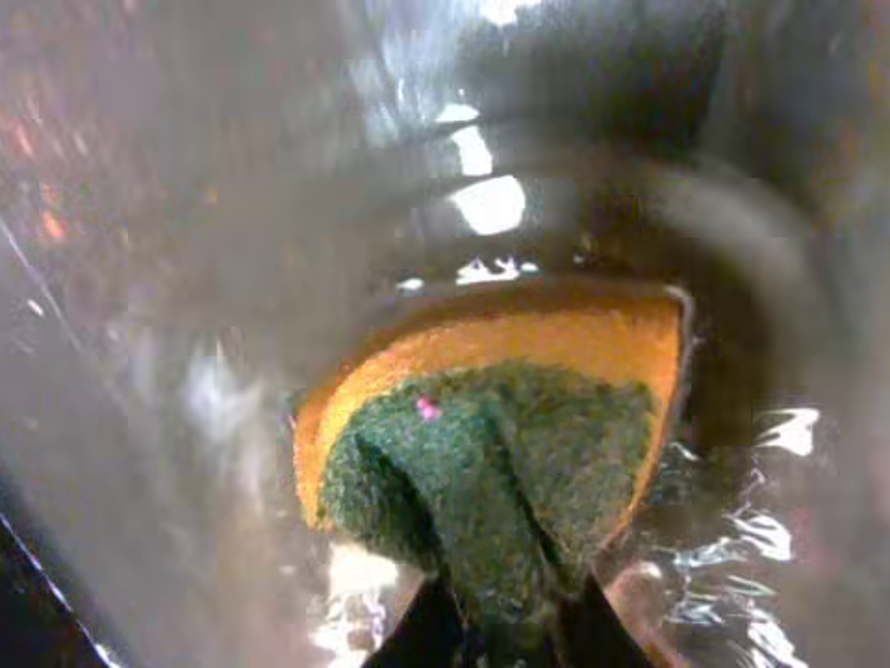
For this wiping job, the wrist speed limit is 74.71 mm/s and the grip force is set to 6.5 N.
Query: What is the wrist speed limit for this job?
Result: 74.71 mm/s
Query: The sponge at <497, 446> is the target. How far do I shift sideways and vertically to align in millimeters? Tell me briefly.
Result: Roughly 1 millimetre left and 30 millimetres up.
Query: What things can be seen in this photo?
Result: A green and orange sponge-like object, a shiny see-through surface around it, and dark gripper tips at the bottom edge.
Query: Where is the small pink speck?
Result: The pink speck is on the green part of the sponge-like object.
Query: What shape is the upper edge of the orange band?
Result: Curved, like an arch
